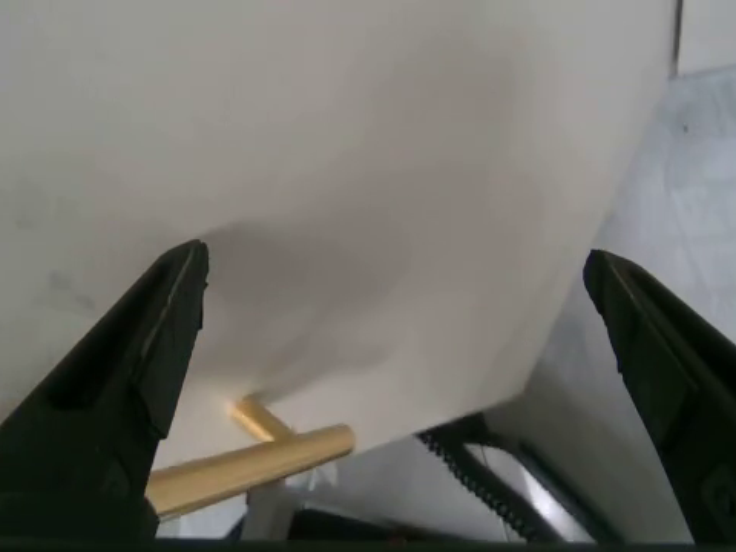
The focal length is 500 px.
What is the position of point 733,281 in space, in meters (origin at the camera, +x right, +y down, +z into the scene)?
(0.436, 0.006, 0.597)

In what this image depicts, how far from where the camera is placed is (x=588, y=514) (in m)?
0.498

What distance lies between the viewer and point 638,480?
635 mm

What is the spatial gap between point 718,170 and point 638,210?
0.322 feet

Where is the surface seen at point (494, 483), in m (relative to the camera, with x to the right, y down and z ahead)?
(0.119, 0.197, 0.473)

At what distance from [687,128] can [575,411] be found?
15.54 inches

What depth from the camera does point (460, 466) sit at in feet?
1.590

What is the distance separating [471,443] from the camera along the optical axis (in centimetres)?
53.1

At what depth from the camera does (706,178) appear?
625mm

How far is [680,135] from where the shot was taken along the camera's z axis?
0.645m

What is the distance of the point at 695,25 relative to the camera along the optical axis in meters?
0.446

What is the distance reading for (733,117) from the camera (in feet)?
2.024

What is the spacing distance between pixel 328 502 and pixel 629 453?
38.3 cm

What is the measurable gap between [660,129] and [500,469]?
48.2 cm
